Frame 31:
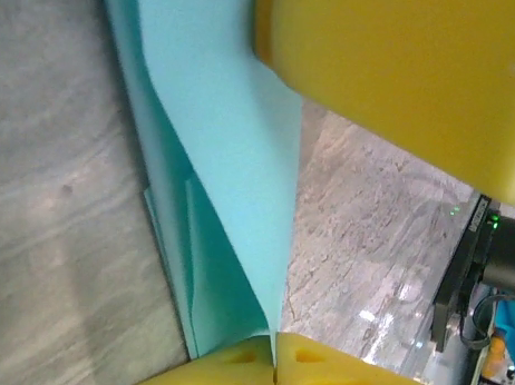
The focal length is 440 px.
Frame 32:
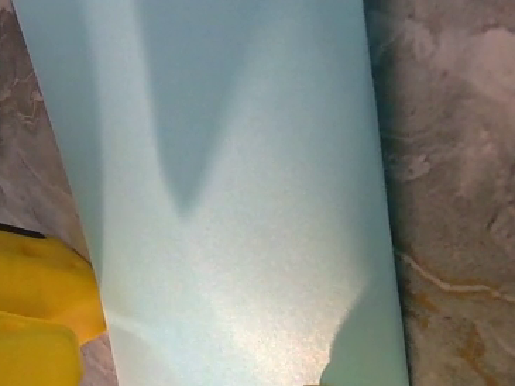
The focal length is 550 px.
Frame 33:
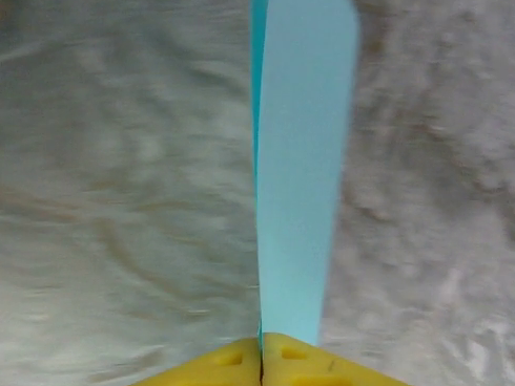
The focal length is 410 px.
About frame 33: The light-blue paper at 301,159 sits 0.173m from the camera.
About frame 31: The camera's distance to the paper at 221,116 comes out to 0.067m.
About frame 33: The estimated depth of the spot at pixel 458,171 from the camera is 0.238m.
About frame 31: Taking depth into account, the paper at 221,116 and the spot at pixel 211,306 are 0.034m apart.
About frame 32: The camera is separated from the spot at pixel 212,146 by 0.097m.
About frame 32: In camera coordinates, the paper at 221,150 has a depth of 0.095m.
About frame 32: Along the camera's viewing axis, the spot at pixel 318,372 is 0.090m out.
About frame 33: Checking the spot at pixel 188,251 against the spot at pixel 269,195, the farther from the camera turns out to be the spot at pixel 269,195.
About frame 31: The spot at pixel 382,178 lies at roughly 0.146m from the camera.
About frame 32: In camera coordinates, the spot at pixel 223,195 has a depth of 0.098m.
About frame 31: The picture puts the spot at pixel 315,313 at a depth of 0.126m.
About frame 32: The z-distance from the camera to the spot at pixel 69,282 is 0.159m.
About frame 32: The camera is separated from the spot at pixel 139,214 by 0.125m.
